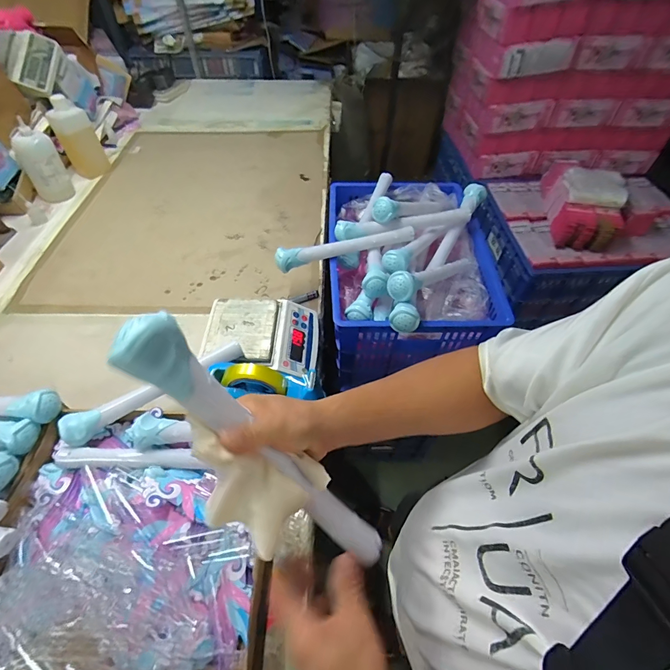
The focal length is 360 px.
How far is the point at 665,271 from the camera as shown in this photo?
0.748ft

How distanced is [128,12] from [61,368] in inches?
62.75

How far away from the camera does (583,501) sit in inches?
8.67

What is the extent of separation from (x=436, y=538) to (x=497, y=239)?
5.057 ft

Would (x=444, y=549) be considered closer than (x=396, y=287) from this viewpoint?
Yes

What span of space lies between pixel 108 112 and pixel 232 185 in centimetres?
58.7

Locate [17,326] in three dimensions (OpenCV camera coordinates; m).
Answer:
(-0.683, -0.019, 0.783)

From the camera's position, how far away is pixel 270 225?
1.02 metres

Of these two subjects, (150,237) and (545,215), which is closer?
(150,237)

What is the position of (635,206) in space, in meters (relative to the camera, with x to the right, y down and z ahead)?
(1.195, -0.512, 1.445)

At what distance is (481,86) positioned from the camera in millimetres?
1539

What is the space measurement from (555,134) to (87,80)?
1903mm

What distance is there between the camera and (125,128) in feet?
4.39

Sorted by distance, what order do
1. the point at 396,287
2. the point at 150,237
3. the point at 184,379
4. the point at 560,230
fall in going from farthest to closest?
the point at 560,230 > the point at 150,237 > the point at 396,287 > the point at 184,379

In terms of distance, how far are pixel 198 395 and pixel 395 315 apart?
1.448ft

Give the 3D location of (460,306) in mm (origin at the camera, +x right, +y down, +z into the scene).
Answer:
(268, -61, 780)

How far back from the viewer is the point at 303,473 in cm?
32.5

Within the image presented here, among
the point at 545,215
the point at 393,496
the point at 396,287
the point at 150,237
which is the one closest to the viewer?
the point at 396,287

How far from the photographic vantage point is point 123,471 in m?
0.57

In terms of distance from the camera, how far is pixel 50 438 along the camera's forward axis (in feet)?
2.01

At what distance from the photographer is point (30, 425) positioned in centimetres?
57.9

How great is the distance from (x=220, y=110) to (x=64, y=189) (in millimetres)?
682

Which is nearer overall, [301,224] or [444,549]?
[444,549]
